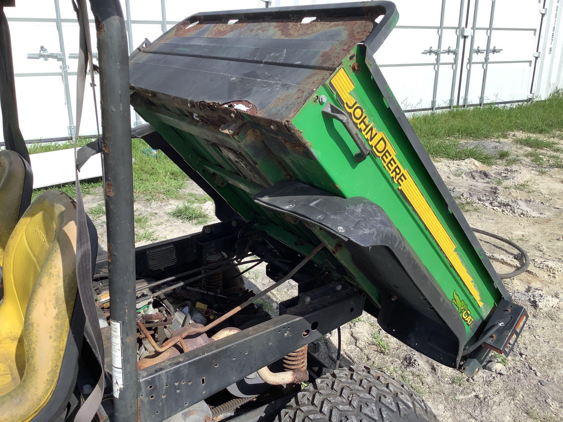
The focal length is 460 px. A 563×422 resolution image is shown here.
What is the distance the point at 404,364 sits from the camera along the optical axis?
2914 mm

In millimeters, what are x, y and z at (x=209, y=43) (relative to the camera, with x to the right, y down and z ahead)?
(-308, -716, 1957)

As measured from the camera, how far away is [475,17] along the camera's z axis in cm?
998

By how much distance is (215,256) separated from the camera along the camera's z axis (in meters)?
2.54

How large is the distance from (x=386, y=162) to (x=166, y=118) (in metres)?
1.02

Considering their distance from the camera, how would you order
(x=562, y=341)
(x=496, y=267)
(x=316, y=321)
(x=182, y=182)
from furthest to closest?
1. (x=182, y=182)
2. (x=496, y=267)
3. (x=562, y=341)
4. (x=316, y=321)

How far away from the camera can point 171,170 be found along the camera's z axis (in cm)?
643

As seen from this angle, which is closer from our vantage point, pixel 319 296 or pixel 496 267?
pixel 319 296

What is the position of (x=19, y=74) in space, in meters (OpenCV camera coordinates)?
(-3.77, -1.96, 6.57)

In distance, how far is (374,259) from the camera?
162cm

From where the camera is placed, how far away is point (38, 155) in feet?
19.8

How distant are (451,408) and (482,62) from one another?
32.8 feet

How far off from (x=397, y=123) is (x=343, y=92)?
0.27 m

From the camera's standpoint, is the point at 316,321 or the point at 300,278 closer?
the point at 316,321

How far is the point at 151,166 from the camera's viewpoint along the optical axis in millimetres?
6441

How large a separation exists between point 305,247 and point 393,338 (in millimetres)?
1363

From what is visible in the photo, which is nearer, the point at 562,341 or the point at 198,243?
the point at 198,243

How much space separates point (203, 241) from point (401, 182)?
1.36 metres

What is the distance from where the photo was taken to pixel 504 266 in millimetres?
4199

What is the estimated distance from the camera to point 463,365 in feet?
6.64

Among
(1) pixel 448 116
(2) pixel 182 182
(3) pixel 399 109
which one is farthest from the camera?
(1) pixel 448 116

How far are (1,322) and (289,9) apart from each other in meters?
1.79

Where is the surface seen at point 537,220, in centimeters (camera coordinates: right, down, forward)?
(292, 11, 522)
